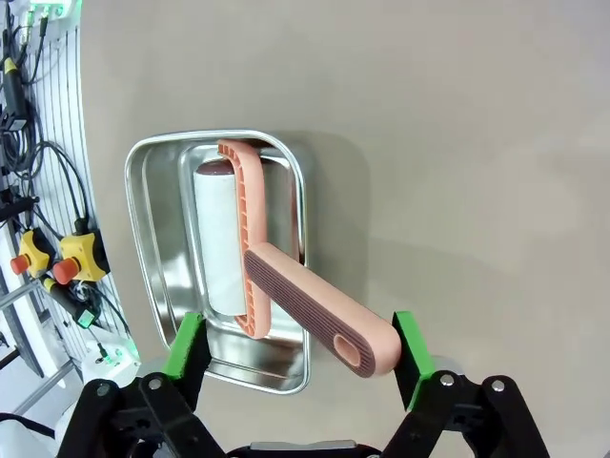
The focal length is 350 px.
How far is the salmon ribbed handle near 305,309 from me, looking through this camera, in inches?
About 5.9 in
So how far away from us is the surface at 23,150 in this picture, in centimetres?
About 52.5 cm
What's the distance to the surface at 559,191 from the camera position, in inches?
About 7.0 in
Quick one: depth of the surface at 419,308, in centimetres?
About 23.9 cm
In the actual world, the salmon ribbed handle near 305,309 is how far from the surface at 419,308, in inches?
About 4.9 in
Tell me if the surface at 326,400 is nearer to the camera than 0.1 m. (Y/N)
N
